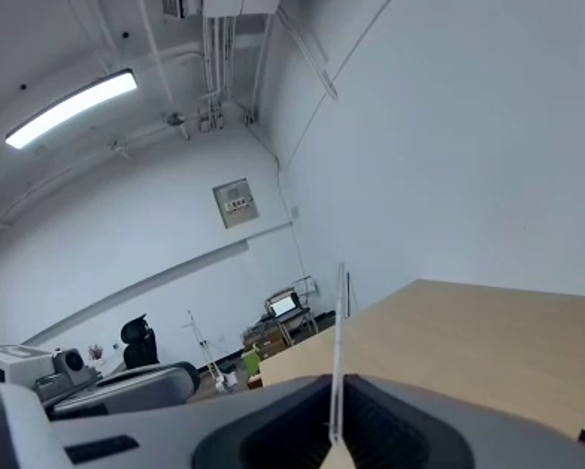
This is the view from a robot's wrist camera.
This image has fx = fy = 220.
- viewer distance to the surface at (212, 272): 119.3 in
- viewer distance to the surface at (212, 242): 118.9 in
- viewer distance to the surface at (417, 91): 31.9 in
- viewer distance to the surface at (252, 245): 124.8 in
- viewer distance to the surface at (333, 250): 91.3 in
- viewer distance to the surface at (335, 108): 57.2 in
